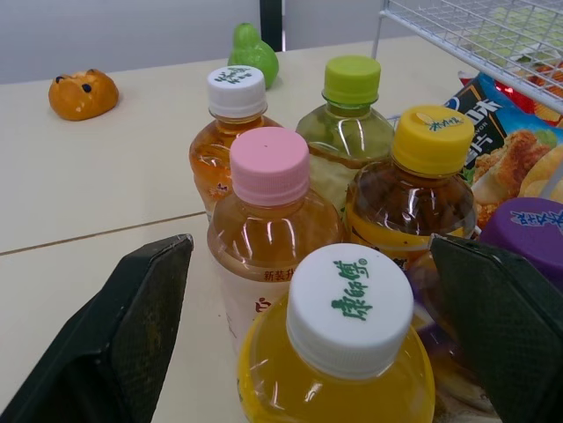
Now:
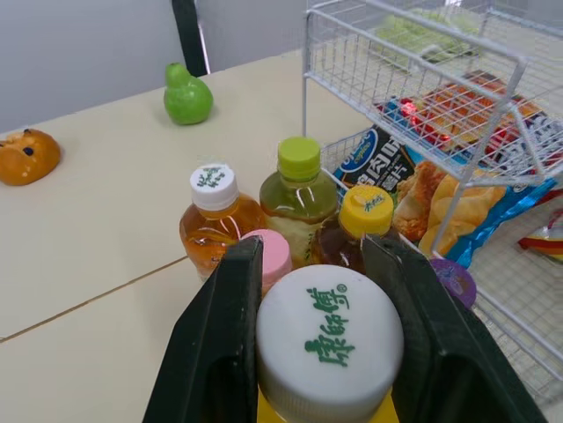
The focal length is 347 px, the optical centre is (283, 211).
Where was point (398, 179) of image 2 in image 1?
[478, 152]
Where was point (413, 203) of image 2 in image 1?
[495, 183]
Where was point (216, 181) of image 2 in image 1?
[239, 79]
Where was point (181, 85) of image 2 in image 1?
[248, 47]
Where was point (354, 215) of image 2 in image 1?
[414, 133]
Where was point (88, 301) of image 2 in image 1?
[95, 234]
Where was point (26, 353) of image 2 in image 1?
[19, 271]
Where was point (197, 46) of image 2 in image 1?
[277, 27]
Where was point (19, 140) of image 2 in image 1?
[82, 77]
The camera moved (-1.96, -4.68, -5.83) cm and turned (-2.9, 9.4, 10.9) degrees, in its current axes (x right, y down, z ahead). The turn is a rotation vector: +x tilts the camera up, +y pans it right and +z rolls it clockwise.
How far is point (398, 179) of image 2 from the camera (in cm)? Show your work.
Match in image 1: (478, 152)
Lens distortion: small
Without the rotation = (478, 152) rotated by (2.9, -9.4, -10.9) degrees = (396, 110)
Parallax in y = 110 − 179 = -69 px
Pixels from centre = 110 − 211 = -101 px
Depth = (focal length × move down − pixels from centre × move ahead) ÷ parallax = (347 × (-4.68) − (-101) × (-5.83)) ÷ (-69) = (-1623.96 − 588.83) ÷ (-69) = -2212.79 ÷ (-69) = 32.1 cm
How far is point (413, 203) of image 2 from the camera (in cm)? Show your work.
Match in image 1: (495, 183)
Lens distortion: small
Without the rotation = (495, 183) rotated by (2.9, -9.4, -10.9) degrees = (415, 136)
Parallax in y = 136 − 203 = -67 px
Pixels from centre = 136 − 211 = -75 px
Depth = (focal length × move down − pixels from centre × move ahead) ÷ parallax = (347 × (-4.68) − (-75) × (-5.83)) ÷ (-67) = (-1623.96 − 437.25) ÷ (-67) = -2061.21 ÷ (-67) = 30.8 cm
